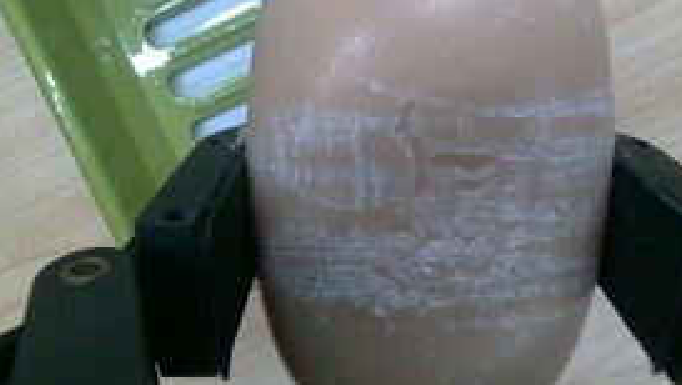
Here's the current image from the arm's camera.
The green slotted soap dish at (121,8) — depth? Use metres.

0.173 m

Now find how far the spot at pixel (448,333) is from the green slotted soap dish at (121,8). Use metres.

0.152 m

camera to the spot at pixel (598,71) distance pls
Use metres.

0.067 m

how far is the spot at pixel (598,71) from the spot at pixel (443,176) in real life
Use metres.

0.025 m

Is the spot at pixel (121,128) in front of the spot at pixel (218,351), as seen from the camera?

No

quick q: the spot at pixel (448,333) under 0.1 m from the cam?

Yes

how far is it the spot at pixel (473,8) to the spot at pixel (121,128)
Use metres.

0.139 m

